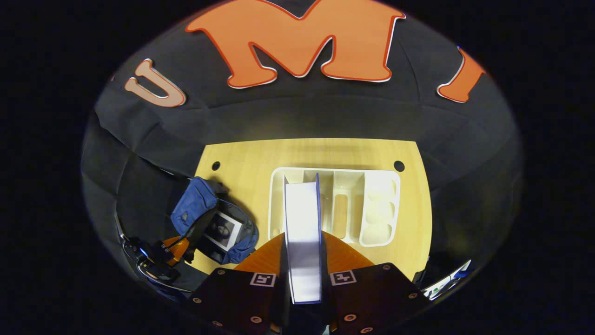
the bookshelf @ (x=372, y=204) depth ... 34.5 centimeters
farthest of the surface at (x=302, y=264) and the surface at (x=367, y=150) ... the surface at (x=367, y=150)
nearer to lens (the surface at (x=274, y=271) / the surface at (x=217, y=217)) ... the surface at (x=274, y=271)
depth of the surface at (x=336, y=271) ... 7.3 centimeters
